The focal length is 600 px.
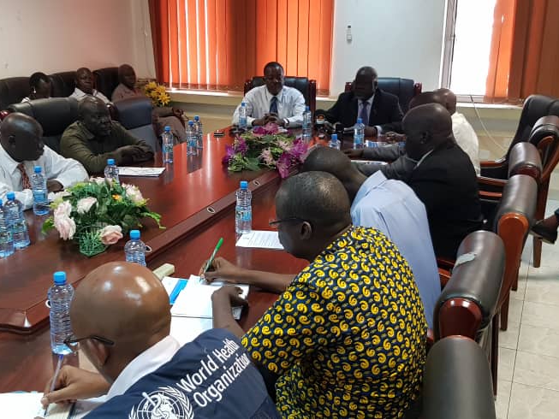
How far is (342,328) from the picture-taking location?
4.14 feet

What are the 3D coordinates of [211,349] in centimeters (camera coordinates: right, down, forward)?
(-11, 23, 100)

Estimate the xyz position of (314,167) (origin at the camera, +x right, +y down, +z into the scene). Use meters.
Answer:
(0.13, -0.16, 2.29)

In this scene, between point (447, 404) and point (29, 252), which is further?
point (29, 252)

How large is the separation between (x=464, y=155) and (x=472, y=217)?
0.94 ft

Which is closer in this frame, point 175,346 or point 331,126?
point 175,346

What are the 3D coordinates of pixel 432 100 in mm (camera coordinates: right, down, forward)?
(981, -701, 3922)

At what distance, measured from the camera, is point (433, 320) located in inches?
54.6

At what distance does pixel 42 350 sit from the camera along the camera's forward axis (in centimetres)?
150

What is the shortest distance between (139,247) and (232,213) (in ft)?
2.38

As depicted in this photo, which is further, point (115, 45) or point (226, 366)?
point (115, 45)

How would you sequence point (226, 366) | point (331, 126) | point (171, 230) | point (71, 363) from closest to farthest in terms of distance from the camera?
point (226, 366), point (71, 363), point (171, 230), point (331, 126)

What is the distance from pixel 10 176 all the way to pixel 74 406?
1.85m

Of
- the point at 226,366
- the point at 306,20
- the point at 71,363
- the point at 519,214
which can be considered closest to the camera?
the point at 226,366

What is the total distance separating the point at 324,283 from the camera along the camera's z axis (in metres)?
1.25

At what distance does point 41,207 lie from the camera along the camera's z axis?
258cm

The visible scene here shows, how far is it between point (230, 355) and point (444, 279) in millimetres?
1462

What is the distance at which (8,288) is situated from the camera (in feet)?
5.86

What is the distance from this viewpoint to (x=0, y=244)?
2057mm

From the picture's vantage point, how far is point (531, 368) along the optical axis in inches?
112

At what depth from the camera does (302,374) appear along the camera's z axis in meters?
1.43

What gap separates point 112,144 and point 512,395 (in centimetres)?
264

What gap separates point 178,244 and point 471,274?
1191mm
